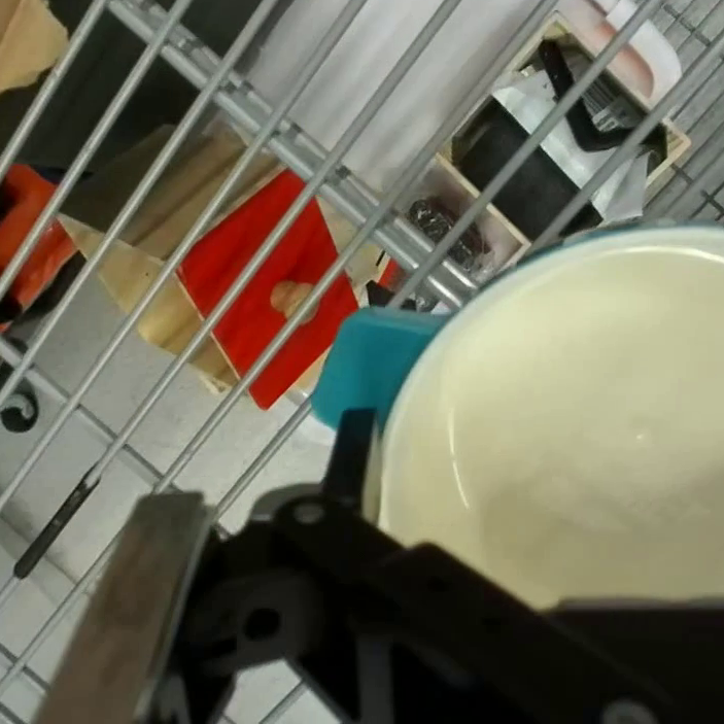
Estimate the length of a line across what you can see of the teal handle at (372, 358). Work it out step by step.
Actual size ~ 3.1 cm
Edges: (329, 428), (403, 310)
Size in the image = sqrt((403 - 329)**2 + (428 - 310)**2) = 139 px
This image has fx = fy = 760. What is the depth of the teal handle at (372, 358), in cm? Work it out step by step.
Depth = focal length * actual size / size in the image = 760 * 3.1 / 139 = 16.9 cm
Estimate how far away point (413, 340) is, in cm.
16.5
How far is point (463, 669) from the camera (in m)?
0.081
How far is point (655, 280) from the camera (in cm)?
16.7
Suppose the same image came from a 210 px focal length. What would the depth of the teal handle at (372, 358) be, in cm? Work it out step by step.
Depth = focal length * actual size / size in the image = 210 * 3.1 / 139 = 4.7 cm
